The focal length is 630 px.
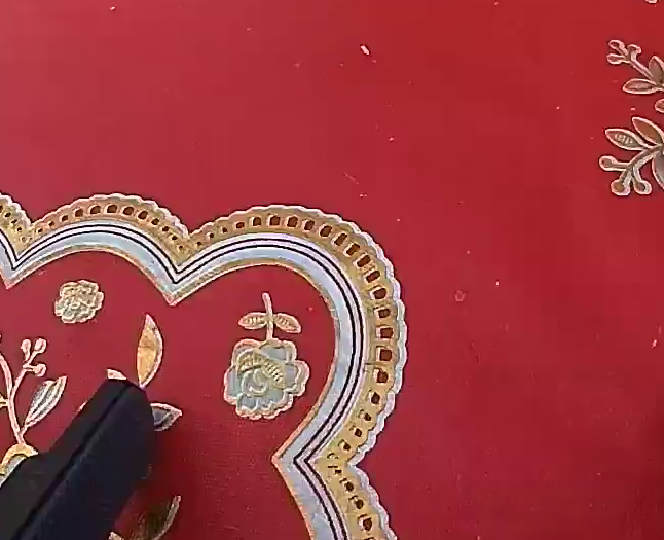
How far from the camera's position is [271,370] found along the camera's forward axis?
12.4 cm

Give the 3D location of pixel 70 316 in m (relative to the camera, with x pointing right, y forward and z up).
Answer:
(-0.059, 0.135, -0.011)

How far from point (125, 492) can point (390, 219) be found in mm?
79

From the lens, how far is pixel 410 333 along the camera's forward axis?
124mm

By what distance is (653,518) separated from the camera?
0.098m

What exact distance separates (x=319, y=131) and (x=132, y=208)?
1.96 inches

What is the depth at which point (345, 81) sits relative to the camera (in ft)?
0.530

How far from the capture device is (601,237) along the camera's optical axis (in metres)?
0.129

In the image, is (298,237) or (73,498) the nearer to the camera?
(73,498)

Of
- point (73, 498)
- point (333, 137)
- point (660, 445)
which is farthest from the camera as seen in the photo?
point (333, 137)

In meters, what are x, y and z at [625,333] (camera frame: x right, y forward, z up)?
(0.058, 0.117, -0.014)

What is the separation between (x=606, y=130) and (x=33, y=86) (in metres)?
0.169

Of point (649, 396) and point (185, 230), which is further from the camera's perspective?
point (185, 230)

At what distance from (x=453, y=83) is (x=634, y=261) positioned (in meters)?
0.066

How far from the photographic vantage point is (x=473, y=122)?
0.149m

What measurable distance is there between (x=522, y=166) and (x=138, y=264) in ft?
0.300

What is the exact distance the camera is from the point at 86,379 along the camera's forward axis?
127 millimetres

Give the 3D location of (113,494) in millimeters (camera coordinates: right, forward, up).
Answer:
(-37, 97, -38)

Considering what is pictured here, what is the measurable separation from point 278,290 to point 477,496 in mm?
58

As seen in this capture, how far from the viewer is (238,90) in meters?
0.165

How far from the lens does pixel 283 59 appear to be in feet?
0.554

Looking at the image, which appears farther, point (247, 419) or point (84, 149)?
point (84, 149)

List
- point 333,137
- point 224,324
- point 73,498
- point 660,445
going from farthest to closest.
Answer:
point 333,137
point 224,324
point 660,445
point 73,498
